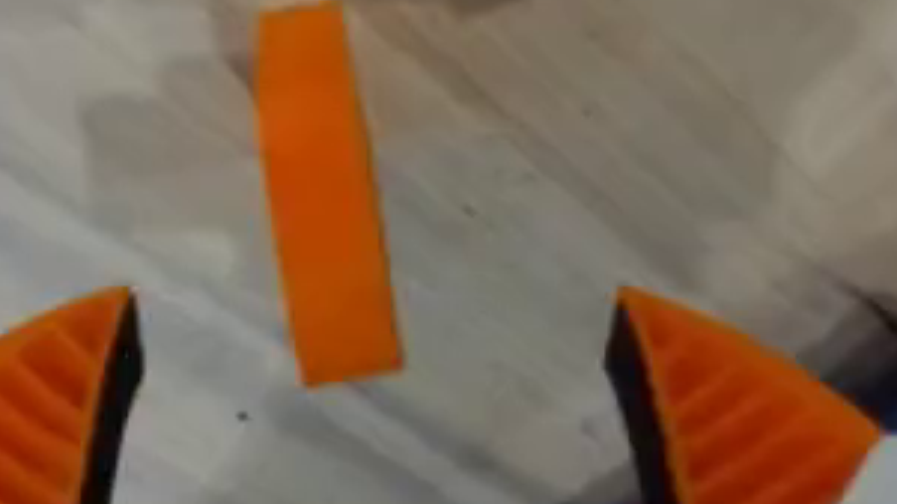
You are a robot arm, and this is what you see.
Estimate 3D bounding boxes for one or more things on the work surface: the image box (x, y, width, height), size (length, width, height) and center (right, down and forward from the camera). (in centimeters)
orange rectangular block: [253, 3, 149, 385], [4.2, 2.1, 9.1], [-2.7, -1.9, 23.0] cm

